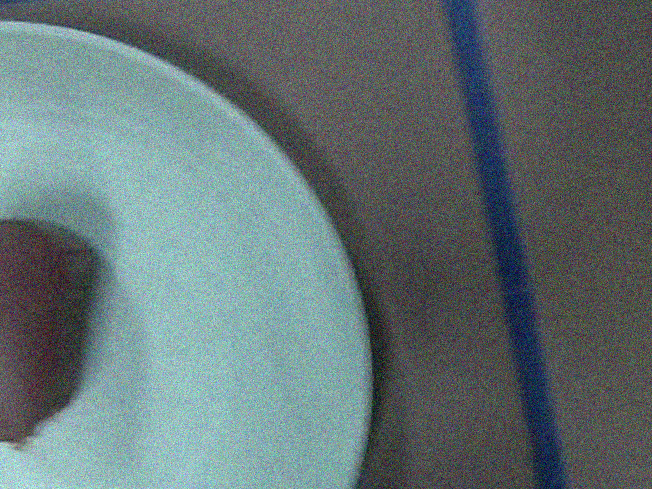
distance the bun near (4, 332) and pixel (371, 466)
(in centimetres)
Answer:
11 centimetres
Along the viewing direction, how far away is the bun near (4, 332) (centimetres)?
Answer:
26 centimetres
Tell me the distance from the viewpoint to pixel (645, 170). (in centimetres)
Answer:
28 centimetres
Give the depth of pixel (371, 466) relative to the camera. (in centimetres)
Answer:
29 centimetres
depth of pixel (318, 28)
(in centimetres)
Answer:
29 centimetres
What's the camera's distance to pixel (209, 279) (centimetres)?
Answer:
28 centimetres
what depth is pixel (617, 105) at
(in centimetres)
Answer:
28 centimetres
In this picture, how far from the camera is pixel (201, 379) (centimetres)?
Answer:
28 centimetres
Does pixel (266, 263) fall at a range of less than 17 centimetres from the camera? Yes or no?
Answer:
No
